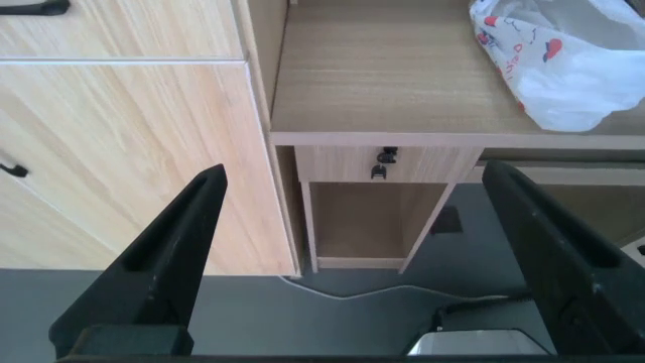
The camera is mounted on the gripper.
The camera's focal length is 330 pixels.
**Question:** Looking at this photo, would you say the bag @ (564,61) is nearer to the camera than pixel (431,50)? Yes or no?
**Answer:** yes

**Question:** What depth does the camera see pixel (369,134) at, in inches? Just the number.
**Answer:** 17.5

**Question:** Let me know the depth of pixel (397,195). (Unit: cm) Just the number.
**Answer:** 103.9

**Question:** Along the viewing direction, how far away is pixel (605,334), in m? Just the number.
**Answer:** 0.073

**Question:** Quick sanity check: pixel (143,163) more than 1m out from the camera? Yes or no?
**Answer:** no

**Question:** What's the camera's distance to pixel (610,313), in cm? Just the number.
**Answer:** 7.1

